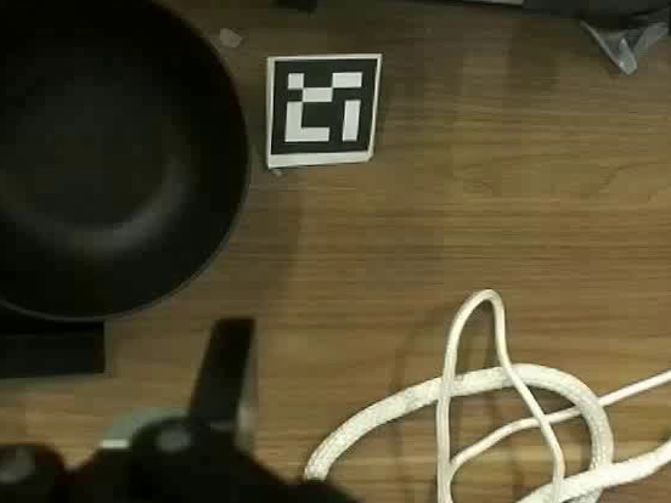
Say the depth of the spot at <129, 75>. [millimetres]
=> 509 mm
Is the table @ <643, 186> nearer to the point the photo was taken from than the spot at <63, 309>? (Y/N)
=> N
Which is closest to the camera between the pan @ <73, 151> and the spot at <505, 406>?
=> the pan @ <73, 151>
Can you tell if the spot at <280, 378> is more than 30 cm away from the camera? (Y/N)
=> Y
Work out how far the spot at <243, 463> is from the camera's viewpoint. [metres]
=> 0.111 m
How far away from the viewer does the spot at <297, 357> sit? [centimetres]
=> 55.7 cm
